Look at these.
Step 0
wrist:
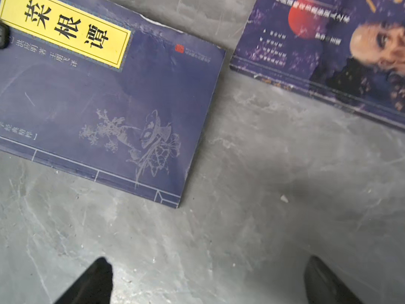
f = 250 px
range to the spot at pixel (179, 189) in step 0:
22 centimetres
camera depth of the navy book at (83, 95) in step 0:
20 centimetres
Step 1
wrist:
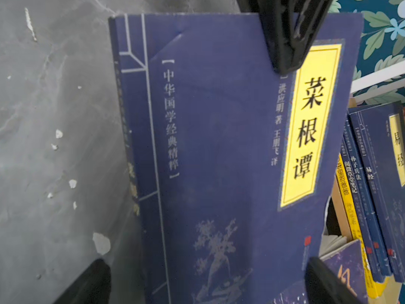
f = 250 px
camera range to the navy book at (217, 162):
12 centimetres
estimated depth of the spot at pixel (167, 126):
10 centimetres
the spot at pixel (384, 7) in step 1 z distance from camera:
47 centimetres
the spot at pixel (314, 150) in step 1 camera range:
16 centimetres
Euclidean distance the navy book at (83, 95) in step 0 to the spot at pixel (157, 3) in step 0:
15 centimetres
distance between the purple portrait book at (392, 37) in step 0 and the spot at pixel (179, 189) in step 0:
21 centimetres
